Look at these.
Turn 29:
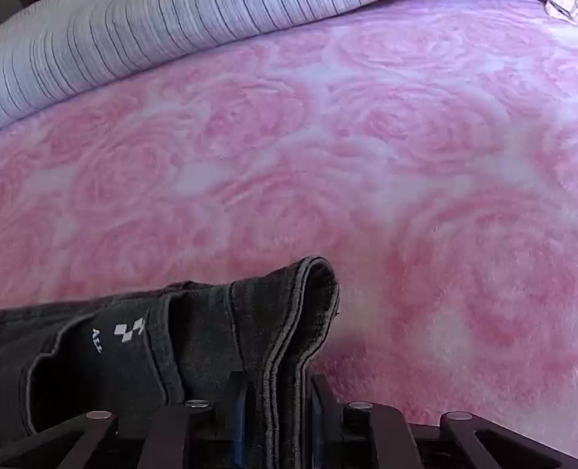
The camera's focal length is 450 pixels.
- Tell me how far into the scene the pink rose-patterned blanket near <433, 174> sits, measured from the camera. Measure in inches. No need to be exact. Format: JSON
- {"answer_in": 11}
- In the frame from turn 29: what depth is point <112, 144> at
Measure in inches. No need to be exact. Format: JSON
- {"answer_in": 17}
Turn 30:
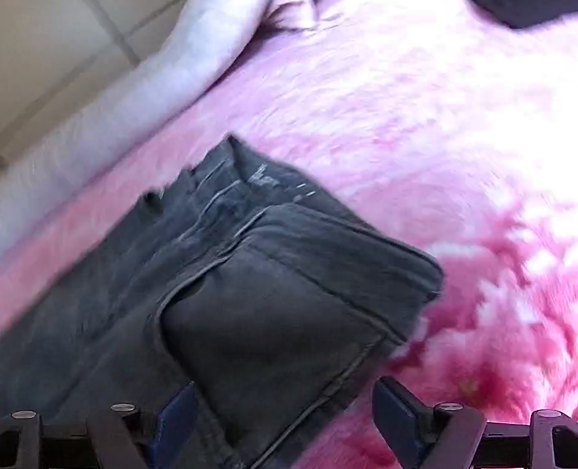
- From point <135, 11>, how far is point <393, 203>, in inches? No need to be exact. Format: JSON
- {"answer_in": 71}
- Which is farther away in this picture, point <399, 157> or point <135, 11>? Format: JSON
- {"answer": "point <135, 11>"}
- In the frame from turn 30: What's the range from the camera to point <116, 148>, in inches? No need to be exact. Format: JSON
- {"answer_in": 30}
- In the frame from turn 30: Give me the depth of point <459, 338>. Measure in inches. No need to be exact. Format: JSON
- {"answer_in": 7}
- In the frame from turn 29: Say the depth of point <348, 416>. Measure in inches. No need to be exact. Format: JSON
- {"answer_in": 4}
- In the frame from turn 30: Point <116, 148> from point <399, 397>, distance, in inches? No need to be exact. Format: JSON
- {"answer_in": 30}
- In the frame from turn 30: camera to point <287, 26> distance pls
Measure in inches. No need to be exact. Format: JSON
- {"answer_in": 30}
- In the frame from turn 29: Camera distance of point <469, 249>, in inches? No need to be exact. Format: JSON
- {"answer_in": 9}
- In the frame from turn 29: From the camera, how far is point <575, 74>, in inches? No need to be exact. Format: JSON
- {"answer_in": 13}
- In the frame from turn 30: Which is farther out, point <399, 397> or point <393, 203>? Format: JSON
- {"answer": "point <393, 203>"}
